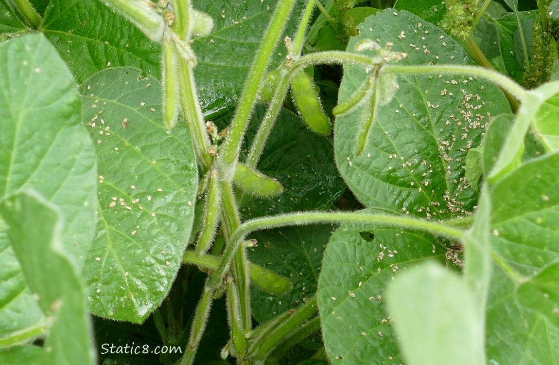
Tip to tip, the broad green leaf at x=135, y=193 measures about 11cm.
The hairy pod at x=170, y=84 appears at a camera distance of 33cm.
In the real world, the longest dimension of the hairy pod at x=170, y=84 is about 4cm.
